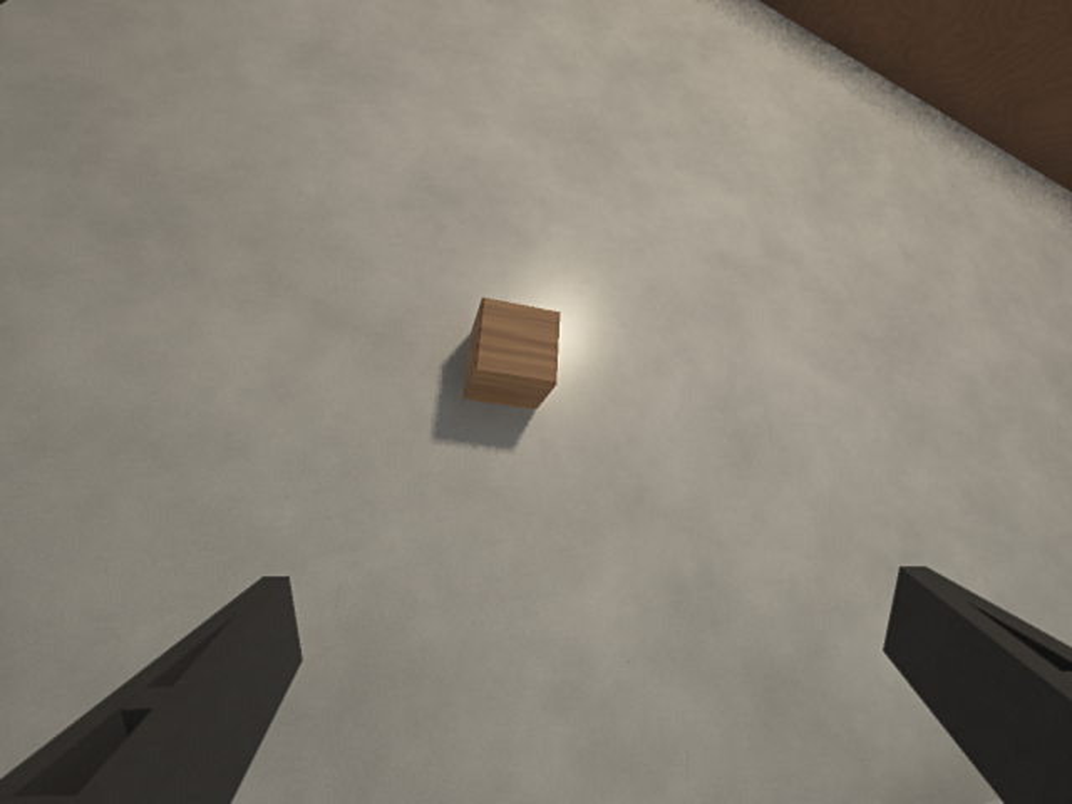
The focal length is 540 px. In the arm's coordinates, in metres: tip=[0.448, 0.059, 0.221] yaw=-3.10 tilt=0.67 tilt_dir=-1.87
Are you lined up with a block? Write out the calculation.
Block: at (513, 354)
Spot straight below the gripper: (469, 604)
Offset right in the picture: about 0.011 m
Offset up in the picture: about 0.101 m
Picture right, in the arm's axes = (cos(yaw), sin(yaw)) = (cos(-3.10), sin(-3.10)) = (-0.999, -0.042)
Picture up, in the arm's axes = (-sin(yaw), cos(yaw)) = (0.042, -0.999)
Move = offset right * picture right + offset up * picture up = 0.011 * (-0.999, -0.042) + 0.101 * (0.042, -0.999) = (-0.007, -0.101) m
Target = tip + move = (0.448, 0.059) + (-0.007, -0.101) = (0.441, -0.042) m
Length of the move = sqrt((-0.007)^2 + (-0.101)^2) = 0.101 m
Lined up (within 0.02 m)? 0.101 >= 0.02, so no
